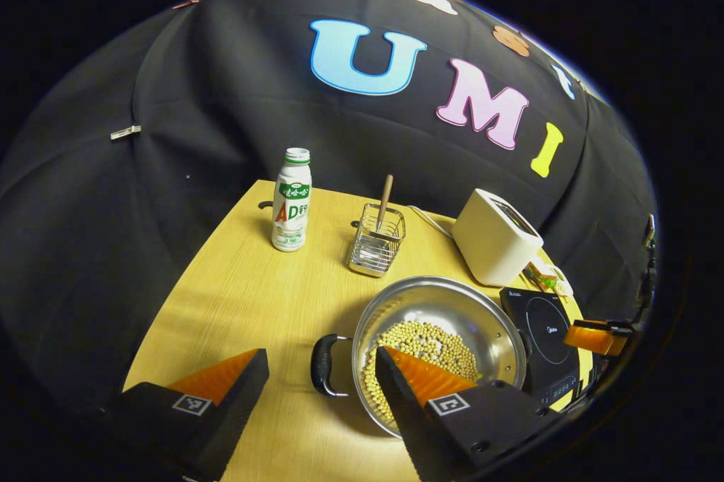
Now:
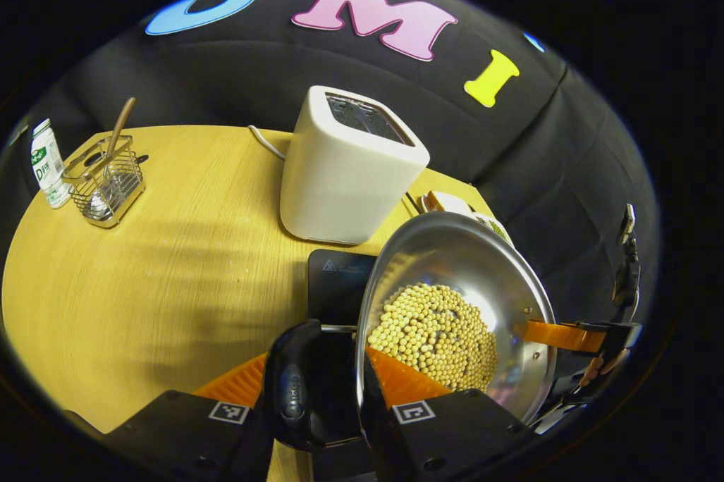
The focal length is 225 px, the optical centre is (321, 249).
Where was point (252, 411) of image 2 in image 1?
on the gripper
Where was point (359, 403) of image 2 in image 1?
on the gripper
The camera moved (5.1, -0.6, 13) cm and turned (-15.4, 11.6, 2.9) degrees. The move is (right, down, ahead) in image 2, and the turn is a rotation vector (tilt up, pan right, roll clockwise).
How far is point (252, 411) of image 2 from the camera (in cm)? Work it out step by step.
Same point in image 1: it moves with the camera, so can't triangulate
Depth ≈ 6.2 cm
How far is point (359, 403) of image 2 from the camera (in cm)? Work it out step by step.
Same point in image 1: it moves with the camera, so can't triangulate
Depth ≈ 7.4 cm
